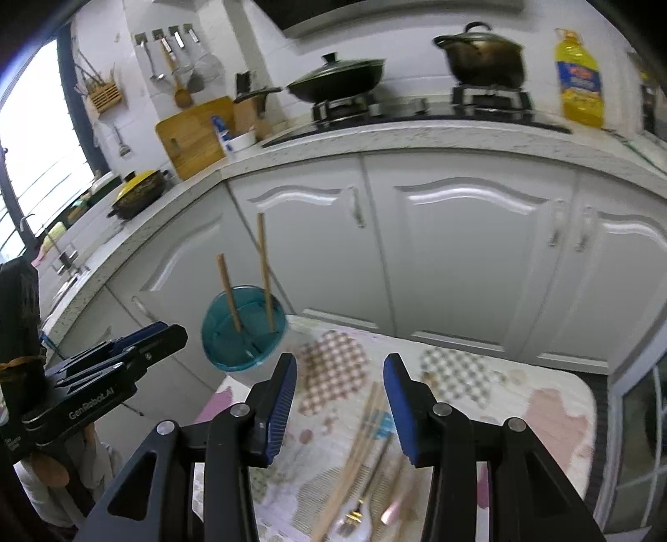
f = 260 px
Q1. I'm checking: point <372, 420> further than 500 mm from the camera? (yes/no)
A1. no

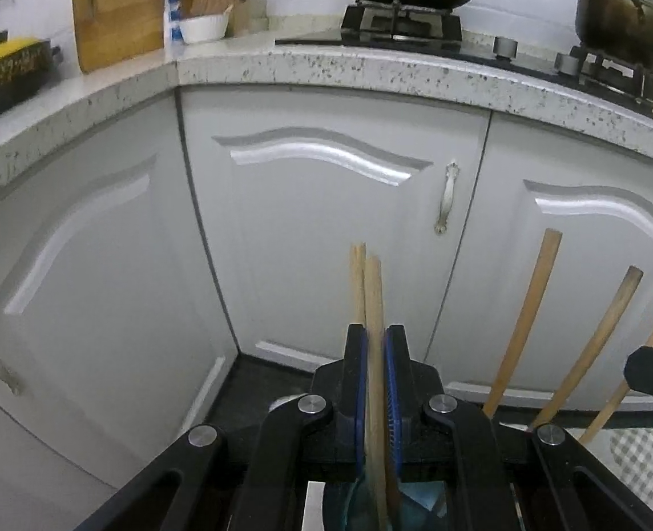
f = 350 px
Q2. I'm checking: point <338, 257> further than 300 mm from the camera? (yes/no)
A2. yes

